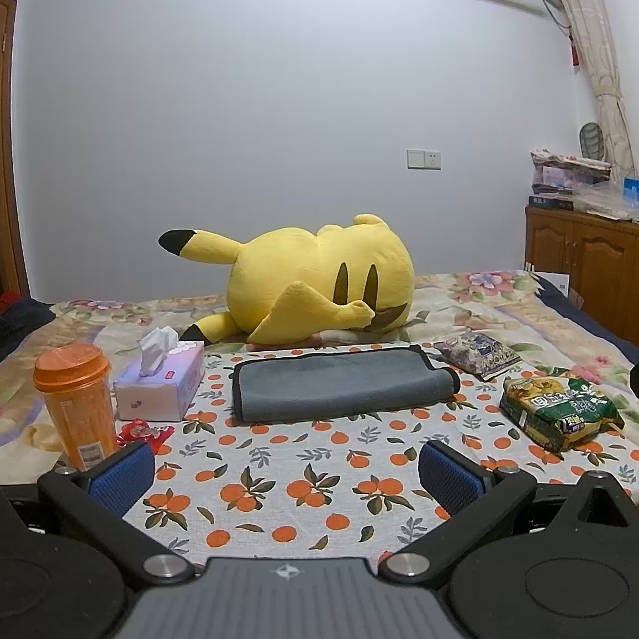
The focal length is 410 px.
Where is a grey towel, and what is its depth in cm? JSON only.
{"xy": [341, 384], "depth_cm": 56.5}
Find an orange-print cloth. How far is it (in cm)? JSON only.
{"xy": [285, 481], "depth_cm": 40.3}
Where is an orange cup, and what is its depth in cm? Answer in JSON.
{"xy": [75, 404], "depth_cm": 35.5}
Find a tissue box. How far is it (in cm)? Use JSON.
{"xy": [158, 384], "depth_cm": 50.2}
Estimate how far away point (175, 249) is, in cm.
79.0
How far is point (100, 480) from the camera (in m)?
0.103
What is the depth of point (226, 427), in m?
0.503
